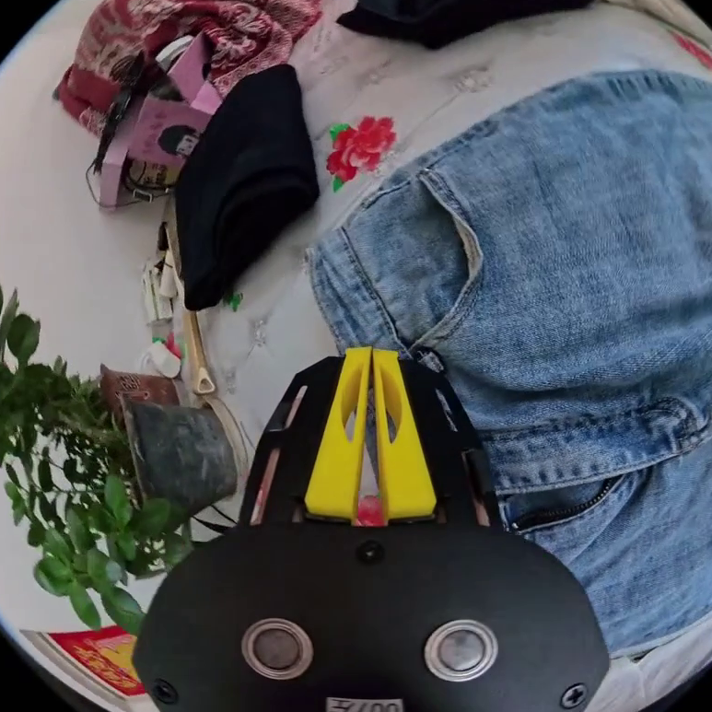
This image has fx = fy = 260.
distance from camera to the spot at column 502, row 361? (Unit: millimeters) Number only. 121
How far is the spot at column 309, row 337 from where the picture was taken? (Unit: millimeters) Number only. 246
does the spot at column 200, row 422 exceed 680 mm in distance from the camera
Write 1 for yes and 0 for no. 0
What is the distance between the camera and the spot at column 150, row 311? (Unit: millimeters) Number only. 506
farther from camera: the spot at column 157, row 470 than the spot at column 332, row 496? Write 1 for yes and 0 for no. 1
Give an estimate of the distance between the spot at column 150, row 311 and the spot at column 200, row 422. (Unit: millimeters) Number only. 398
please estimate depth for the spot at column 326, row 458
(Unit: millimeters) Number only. 74
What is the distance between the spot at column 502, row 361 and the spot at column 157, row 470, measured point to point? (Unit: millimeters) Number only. 329
